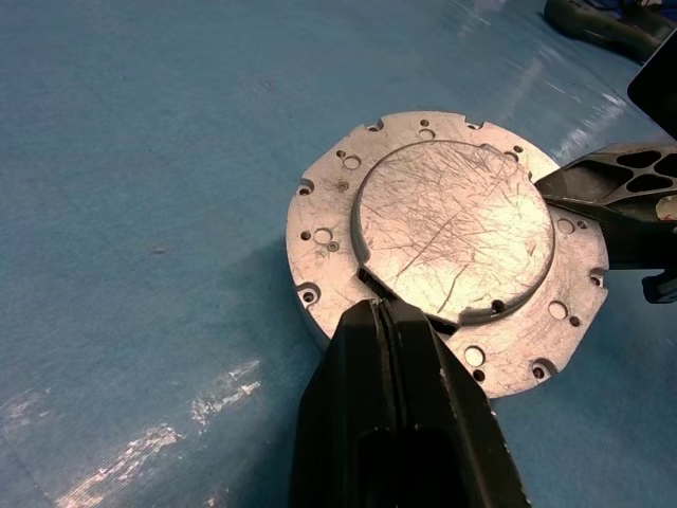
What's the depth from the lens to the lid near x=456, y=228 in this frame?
roughly 114 mm
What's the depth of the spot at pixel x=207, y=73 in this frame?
roughly 208 mm
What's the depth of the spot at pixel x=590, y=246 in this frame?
roughly 124 mm
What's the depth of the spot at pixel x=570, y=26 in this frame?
roughly 510 mm
